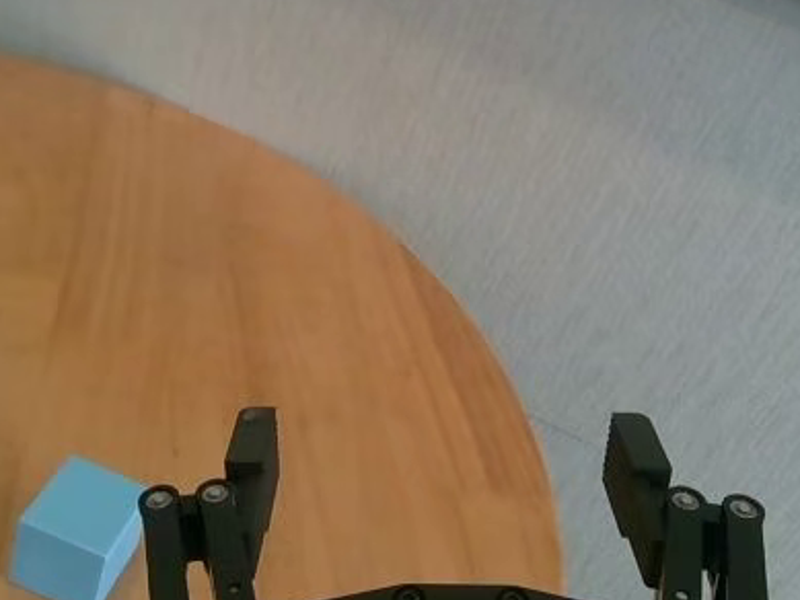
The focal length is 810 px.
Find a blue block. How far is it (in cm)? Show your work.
Position in the image: (79, 535)
Edge pixels: (26, 508), (128, 558)
Size in the image = sqrt((128 - 26)^2 + (558 - 508)^2) = 114 px
True size ≈ 3.5 cm
Depth = focal length * true size / size in the image = 810 * 3.5 / 114 = 24.9 cm
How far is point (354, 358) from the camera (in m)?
0.411
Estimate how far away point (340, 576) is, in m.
0.299
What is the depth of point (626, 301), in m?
0.554
